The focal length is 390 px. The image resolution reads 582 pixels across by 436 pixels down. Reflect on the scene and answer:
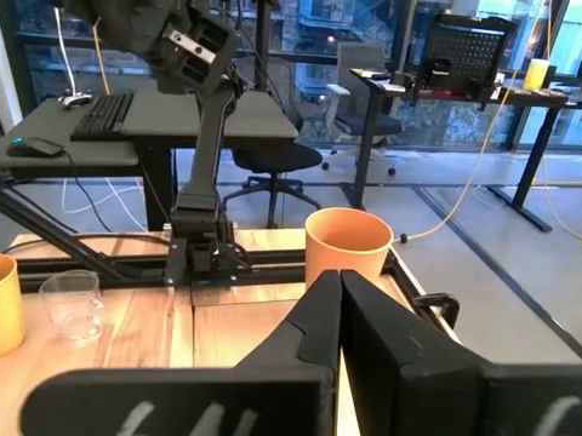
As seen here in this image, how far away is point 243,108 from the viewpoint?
1.284 meters

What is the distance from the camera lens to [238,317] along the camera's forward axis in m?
0.646

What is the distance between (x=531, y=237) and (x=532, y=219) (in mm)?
304

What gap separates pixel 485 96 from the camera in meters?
2.263

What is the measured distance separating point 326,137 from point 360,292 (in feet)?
12.456

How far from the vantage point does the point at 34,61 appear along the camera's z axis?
10.915 ft

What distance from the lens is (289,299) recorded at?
2.278ft

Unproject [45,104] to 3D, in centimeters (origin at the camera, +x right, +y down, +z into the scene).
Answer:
(-84.3, -39.0, 137.3)

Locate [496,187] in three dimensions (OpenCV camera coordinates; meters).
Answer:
(1.924, -0.290, 3.575)

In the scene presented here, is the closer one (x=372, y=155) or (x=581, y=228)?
(x=581, y=228)

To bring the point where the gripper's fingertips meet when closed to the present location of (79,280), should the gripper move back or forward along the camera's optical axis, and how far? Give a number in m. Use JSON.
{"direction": "forward", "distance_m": 0.471}

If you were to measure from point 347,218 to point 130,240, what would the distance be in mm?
560

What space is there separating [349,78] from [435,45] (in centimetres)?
120.9

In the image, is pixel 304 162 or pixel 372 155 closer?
pixel 304 162

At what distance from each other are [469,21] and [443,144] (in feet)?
7.424

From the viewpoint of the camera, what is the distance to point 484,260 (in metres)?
2.480

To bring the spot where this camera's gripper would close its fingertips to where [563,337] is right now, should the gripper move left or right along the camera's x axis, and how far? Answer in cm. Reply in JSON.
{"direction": "right", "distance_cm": 136.1}

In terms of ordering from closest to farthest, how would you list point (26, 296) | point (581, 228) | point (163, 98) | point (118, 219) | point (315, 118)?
point (26, 296), point (163, 98), point (118, 219), point (581, 228), point (315, 118)

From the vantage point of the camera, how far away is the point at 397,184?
11.365 ft

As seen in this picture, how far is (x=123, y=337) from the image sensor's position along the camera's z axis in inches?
23.41

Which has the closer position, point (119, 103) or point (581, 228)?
point (119, 103)

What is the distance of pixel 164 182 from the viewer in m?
1.072

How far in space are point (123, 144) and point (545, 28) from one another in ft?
13.884

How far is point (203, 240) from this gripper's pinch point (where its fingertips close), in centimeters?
59.1

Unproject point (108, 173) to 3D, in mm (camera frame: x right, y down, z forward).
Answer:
(-476, -116, 1041)

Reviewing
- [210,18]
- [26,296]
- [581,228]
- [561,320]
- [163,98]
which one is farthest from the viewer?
[581,228]

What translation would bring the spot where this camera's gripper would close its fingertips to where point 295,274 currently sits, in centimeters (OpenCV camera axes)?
(-0.6, 8.9, 64.3)
